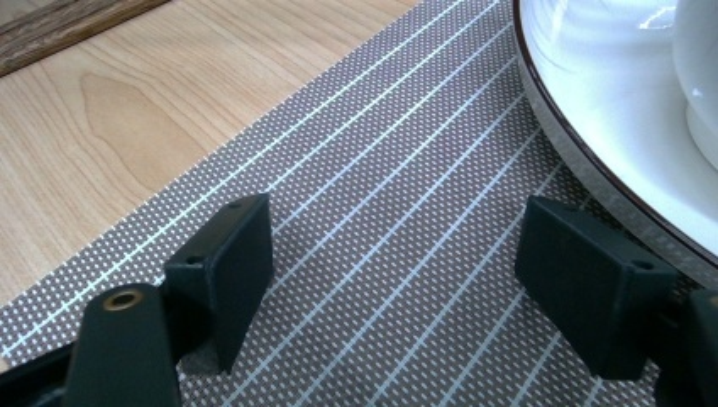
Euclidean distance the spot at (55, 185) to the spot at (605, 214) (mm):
169
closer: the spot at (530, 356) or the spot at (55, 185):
spot at (530, 356)
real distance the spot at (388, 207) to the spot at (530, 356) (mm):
55
